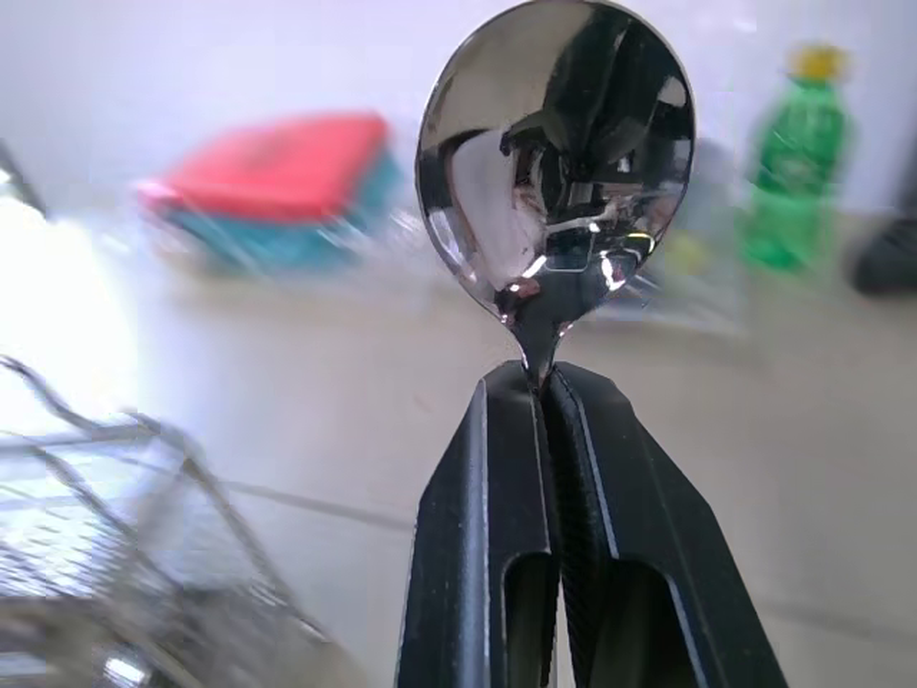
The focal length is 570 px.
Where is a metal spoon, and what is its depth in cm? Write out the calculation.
Position in the image: (555, 151)
Edges: (453, 272), (654, 31)
Size in pixels = √((654 − 453)² + (272 − 31)²) = 314 px
Physical size ≈ 5.4 cm
Depth = focal length × physical size ÷ size in pixels = 570 × 5.4 ÷ 314 = 9.8 cm
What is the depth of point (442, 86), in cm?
10.2
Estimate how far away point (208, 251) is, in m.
0.581
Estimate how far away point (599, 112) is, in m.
0.100
